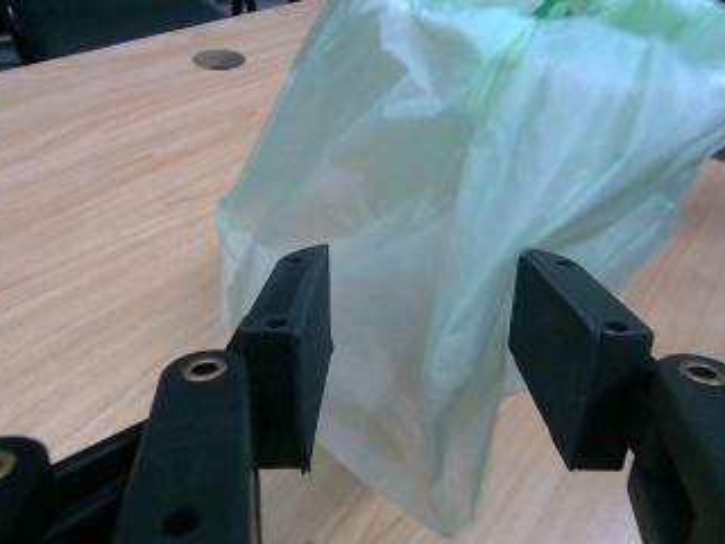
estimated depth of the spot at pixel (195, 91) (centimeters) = 43
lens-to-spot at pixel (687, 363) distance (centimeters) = 7
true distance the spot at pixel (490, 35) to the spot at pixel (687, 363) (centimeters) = 9
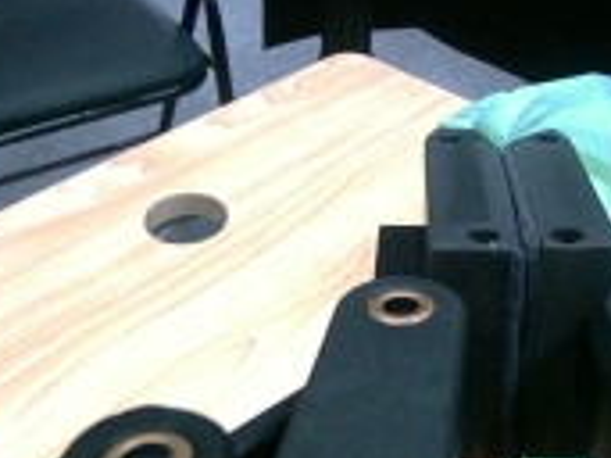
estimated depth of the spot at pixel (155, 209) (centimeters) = 51
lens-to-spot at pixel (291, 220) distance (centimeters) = 50
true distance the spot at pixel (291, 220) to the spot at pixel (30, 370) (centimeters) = 17
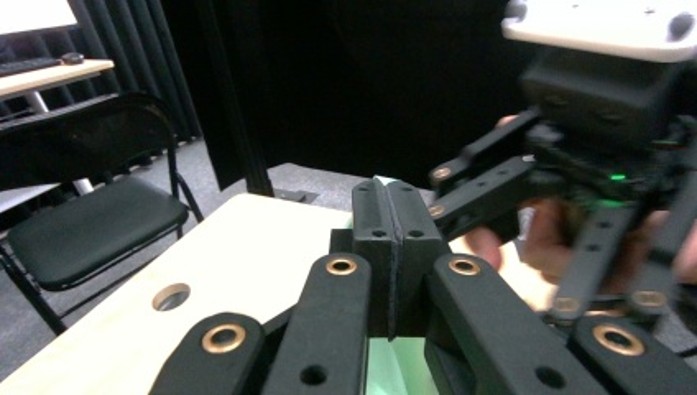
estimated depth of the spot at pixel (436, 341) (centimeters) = 8
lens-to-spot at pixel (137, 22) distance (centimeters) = 197
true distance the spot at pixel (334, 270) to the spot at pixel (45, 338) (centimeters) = 159
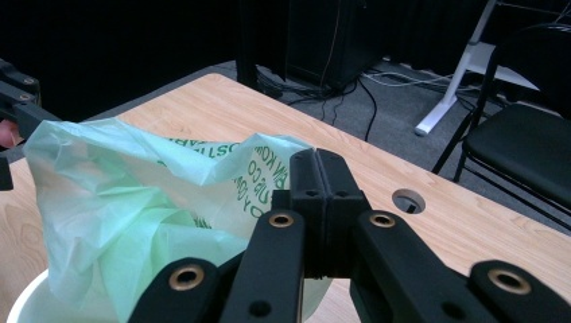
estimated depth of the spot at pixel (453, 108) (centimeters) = 177
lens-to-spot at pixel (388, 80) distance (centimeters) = 202
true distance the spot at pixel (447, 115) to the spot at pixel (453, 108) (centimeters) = 9
